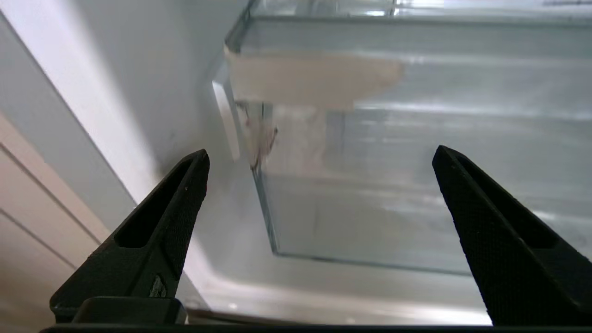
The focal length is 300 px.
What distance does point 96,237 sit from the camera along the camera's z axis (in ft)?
0.737

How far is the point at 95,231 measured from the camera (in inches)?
8.64

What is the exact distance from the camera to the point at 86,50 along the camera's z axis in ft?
0.313

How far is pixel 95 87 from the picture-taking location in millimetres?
103

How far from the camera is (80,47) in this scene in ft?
0.310

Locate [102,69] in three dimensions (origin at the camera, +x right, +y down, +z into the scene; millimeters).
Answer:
(-66, -33, 101)

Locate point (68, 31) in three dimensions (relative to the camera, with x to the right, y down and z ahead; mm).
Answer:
(-70, -41, 91)

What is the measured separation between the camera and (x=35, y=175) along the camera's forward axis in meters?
0.173

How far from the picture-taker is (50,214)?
0.204 meters

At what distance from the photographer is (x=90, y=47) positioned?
96 mm

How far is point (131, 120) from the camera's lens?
0.115m
